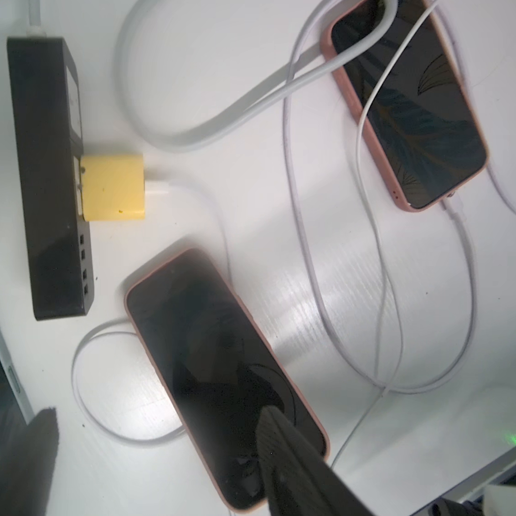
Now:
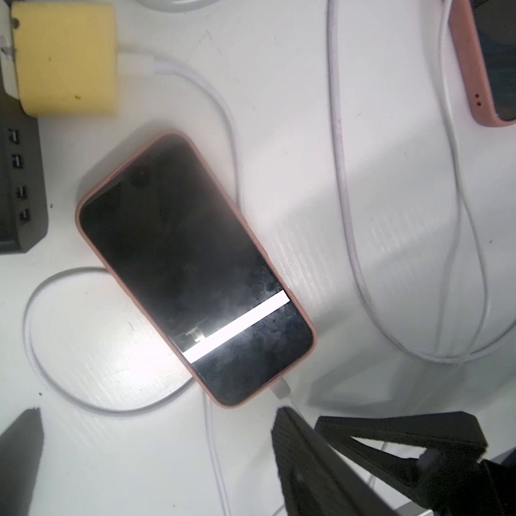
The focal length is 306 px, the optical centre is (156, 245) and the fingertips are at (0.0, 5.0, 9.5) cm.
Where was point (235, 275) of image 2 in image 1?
[230, 344]
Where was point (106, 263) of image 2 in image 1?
[138, 331]
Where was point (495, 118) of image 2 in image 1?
[409, 206]
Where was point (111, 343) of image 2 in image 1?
[139, 382]
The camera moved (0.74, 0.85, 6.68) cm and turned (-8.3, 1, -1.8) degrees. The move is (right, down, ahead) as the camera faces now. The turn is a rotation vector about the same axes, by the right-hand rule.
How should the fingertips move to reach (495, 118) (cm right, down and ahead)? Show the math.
Match in image 1: (409, 206)
Lens distortion: small
Without the rotation = (409, 206) rotated by (8.3, -1, 1.8) degrees = (409, 169)
Shift in x = 409 - 495 = -86 px
Pixels from centre = 409 - 156 = 253 px
Depth = (focal length × move right - pixels from centre × move ahead) / shift = (306 × 0.74 - 253 × 6.68) / (-86) = (226.44 - 1690.04) / (-86) = -1463.6 / (-86) = 17.0 cm
Right of the camera ≈ 18.9 cm
Down from the camera ≈ -6.7 cm
From the fingertips = (right, down, depth) - fingertips = (18.9, -6.7, 17.0) - (0.0, 5.0, 9.5) = (18.9, -11.7, 7.5) cm
Between the fingers? no
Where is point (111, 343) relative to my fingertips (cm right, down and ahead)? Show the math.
Match in image 1: (139, 382)
Lens distortion: small
Without the rotation = (139, 382) rotated by (8.3, -1, 1.8) degrees = (131, 331)
Shift in x = 131 - 111 = 20 px
Pixels from centre = 131 - 156 = -25 px
Depth = (focal length × move right - pixels from centre × move ahead) / shift = (306 × 0.74 - (-25) × 6.68) / 20 = (226.44 - (-167)) / 20 = 393.44 / 20 = 19.7 cm
Right of the camera ≈ -2.8 cm
Down from the camera ≈ 5.9 cm
From the fingertips = (right, down, depth) - fingertips = (-2.8, 5.9, 19.7) - (0.0, 5.0, 9.5) = (-2.8, 0.9, 10.2) cm
Between the fingers? no
